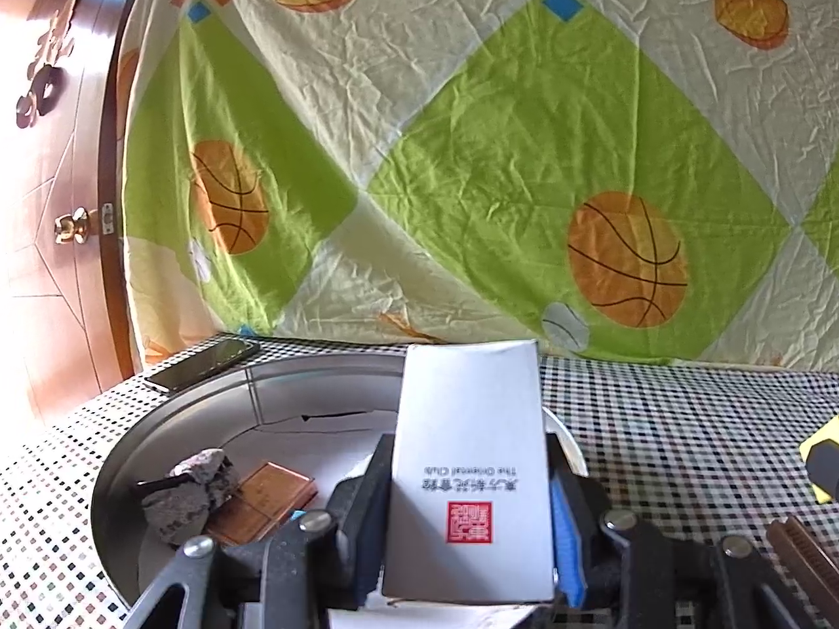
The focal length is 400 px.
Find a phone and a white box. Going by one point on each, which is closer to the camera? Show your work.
Phone: pixel (222, 355), depth ≈ 44.3 cm
White box: pixel (470, 515), depth ≈ 9.1 cm
Depths: 9.1 < 44.3
Closer to the camera: white box
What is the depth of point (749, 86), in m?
0.321
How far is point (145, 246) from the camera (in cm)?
46.3
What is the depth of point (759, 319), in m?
0.429
